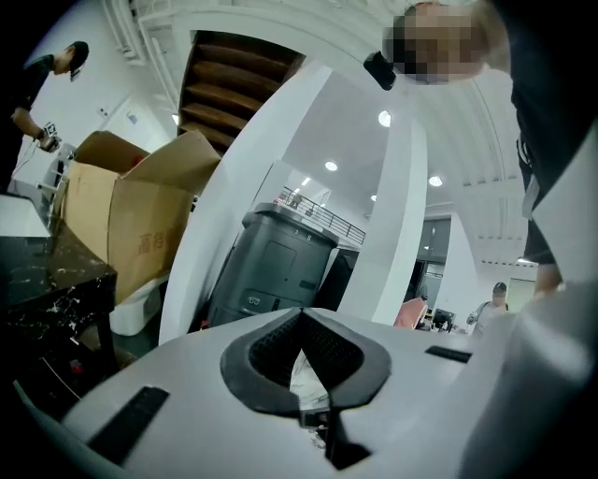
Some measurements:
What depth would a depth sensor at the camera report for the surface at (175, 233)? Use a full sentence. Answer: The camera is separated from the surface at (175, 233) by 1.9 feet.
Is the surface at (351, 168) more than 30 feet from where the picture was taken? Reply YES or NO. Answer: NO.
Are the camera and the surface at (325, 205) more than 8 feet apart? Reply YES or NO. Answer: YES.
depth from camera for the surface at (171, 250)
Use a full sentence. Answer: As far as I can tell, the surface at (171, 250) is 1.9 feet from the camera.
